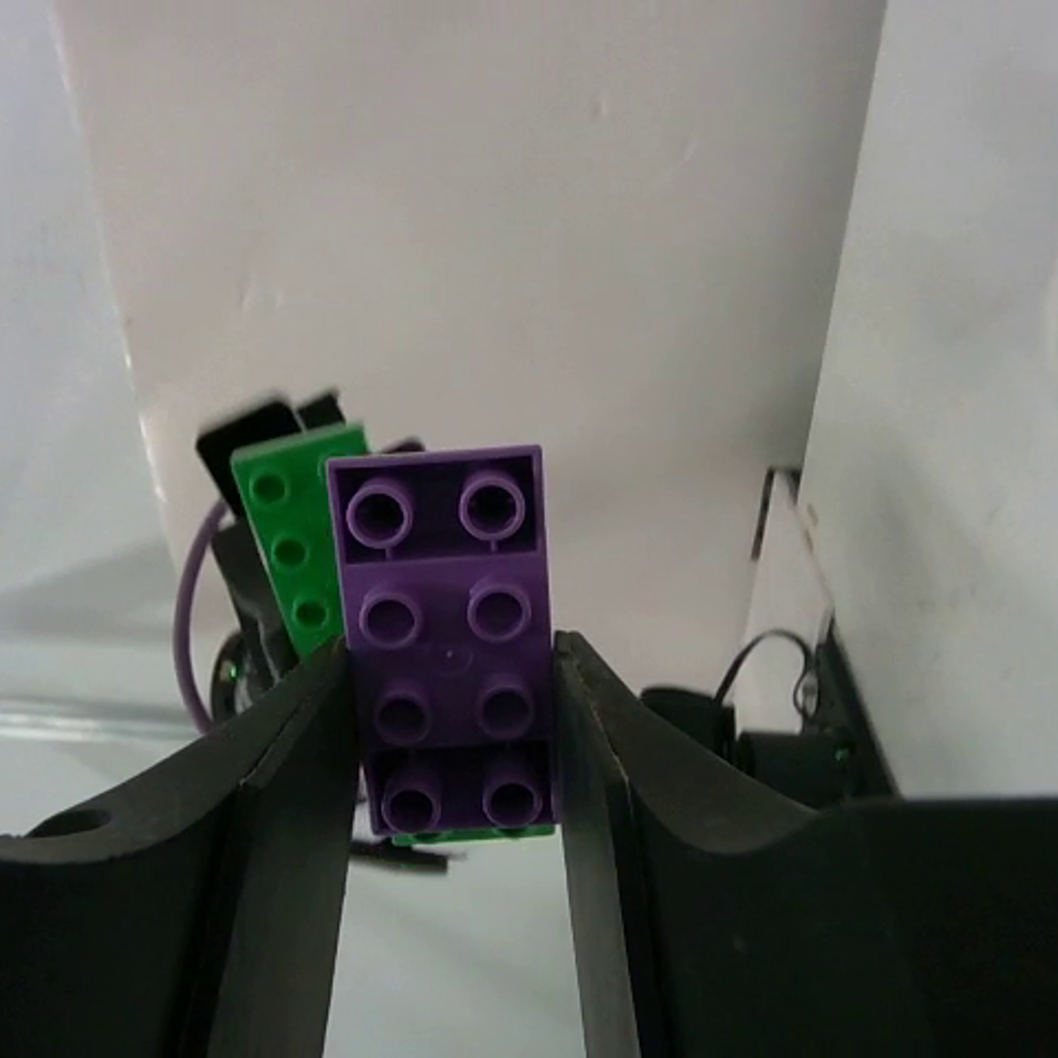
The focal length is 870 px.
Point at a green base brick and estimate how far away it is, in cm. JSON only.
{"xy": [278, 474], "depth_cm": 20.0}
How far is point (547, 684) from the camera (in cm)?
13.3
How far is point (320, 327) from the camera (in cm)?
69.3
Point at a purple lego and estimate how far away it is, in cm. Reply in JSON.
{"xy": [439, 530], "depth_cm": 13.1}
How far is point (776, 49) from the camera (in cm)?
57.3
